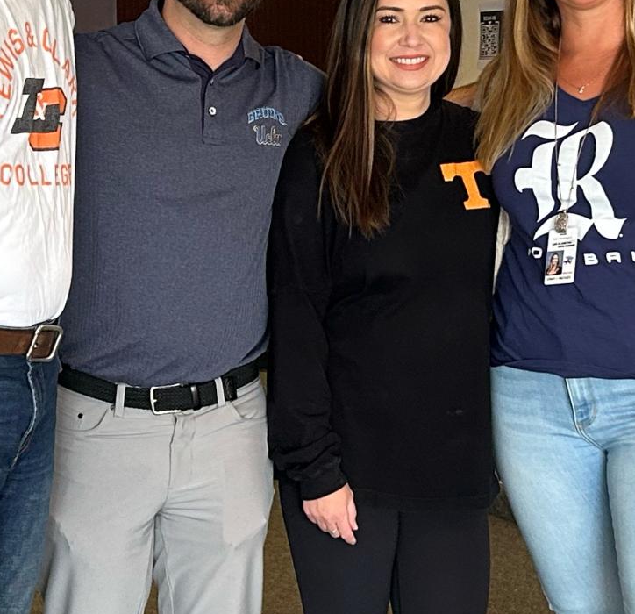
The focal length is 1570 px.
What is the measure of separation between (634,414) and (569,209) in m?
0.30

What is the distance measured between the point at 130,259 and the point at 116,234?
1.6 inches

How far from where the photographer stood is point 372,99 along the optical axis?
2.30 m

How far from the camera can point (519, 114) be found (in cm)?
229

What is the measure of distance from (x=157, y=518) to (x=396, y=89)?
2.40 ft

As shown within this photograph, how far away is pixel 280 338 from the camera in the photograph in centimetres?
225

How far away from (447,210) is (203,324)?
0.39m

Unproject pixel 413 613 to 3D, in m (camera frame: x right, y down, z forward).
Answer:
(0.14, 0.46, 2.35)

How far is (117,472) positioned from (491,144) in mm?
725

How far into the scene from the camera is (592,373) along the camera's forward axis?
7.28 feet

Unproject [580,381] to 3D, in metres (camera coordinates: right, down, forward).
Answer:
(0.37, 0.11, 2.22)

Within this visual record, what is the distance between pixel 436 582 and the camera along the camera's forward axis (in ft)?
7.65

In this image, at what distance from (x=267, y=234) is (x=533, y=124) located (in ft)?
1.37

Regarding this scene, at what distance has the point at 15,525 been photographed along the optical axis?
208 cm

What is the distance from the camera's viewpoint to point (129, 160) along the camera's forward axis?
2.24m

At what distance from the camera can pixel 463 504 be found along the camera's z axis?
2.30 m

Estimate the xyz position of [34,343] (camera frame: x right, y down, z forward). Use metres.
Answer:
(-0.37, 0.05, 2.02)

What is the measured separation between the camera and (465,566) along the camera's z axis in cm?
234
